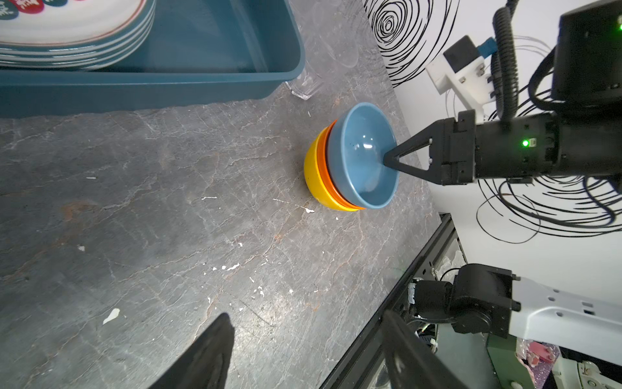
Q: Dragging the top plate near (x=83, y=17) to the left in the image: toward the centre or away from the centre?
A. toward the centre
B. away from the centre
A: B
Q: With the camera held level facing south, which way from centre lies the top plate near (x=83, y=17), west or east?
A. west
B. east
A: B
